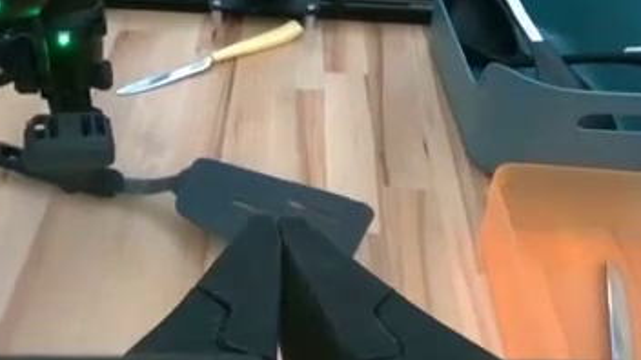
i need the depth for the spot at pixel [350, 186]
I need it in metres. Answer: About 0.516 meters
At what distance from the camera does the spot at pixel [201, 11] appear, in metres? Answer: About 0.674 meters
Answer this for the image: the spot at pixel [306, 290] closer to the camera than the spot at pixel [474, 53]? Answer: Yes
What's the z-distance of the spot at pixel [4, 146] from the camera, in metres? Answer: About 0.477 meters
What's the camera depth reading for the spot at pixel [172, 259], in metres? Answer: About 0.444 meters
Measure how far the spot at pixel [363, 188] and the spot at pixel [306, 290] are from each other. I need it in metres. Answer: About 0.438 meters
